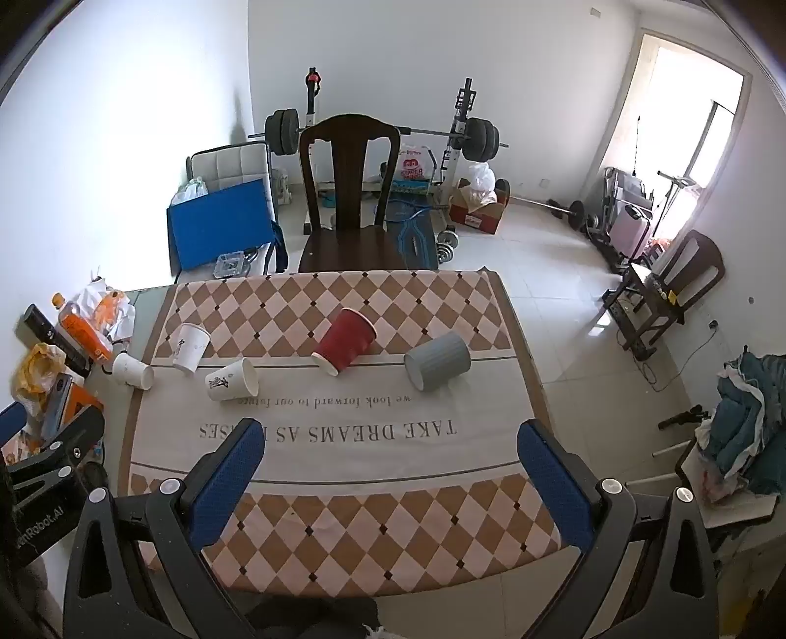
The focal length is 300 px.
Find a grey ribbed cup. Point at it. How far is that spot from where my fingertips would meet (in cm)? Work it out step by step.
Where the fingertips would meet: pixel (393, 418), depth: about 12.9 cm
Grey ribbed cup: pixel (443, 358), depth: about 51.9 cm
Ahead = object depth - fingertip depth = 51.9 - 12.9 = 39.0 cm
Right of the fingertips: about 8.9 cm
Down from the fingertips: about 0.4 cm
Straight-line distance = sqrt(ahead^2 + right^2 + down^2) = sqrt(39.0^2 + 8.9^2 + 0.4^2) = 40.0 cm
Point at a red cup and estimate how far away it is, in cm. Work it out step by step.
Location: (350, 334)
Edges: (324, 370), (364, 316)
Span in the image = sqrt((364 - 324)^2 + (370 - 316)^2) = 67 px
Physical span: about 12.0 cm
Distance = focal length * physical span / span in the image = 300 * 12.0 / 67 = 53.7 cm
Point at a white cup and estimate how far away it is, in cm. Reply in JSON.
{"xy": [236, 380], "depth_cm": 46.9}
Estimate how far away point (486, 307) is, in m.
0.698
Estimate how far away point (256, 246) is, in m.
1.147
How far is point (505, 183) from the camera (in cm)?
210.0
